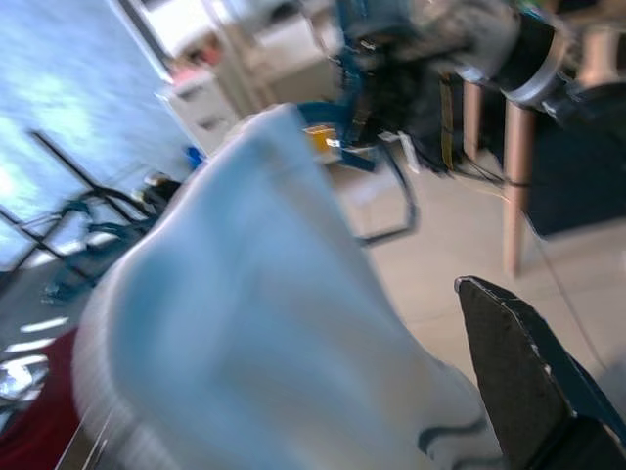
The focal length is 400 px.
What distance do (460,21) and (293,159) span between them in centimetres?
23.5

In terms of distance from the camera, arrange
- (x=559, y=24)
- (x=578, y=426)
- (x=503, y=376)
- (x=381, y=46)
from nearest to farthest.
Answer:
(x=578, y=426)
(x=503, y=376)
(x=381, y=46)
(x=559, y=24)

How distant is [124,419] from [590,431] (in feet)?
0.358

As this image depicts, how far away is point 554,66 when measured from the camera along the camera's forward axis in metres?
0.339

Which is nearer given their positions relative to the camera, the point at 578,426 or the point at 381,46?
the point at 578,426

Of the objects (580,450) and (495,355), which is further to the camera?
(495,355)

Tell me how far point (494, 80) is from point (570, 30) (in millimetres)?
73

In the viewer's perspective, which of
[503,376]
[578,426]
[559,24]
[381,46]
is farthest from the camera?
[559,24]

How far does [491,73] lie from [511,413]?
34.0 cm

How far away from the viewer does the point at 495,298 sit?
9.1cm

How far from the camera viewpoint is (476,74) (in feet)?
1.145

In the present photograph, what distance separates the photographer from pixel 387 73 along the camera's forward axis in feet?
0.874

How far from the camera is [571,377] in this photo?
0.214 feet

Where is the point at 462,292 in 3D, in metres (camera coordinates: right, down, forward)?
(0.045, 0.017, 0.120)

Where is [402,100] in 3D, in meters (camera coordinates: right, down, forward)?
(0.062, -0.095, 0.276)

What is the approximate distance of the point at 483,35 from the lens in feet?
1.034

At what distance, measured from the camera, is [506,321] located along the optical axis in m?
0.084

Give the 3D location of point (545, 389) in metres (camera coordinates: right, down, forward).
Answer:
(0.041, 0.027, 0.069)

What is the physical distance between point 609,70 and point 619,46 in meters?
0.020

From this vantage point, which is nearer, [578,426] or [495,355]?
[578,426]

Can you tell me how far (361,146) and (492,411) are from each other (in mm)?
215

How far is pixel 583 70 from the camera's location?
338mm

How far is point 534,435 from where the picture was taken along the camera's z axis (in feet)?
0.235
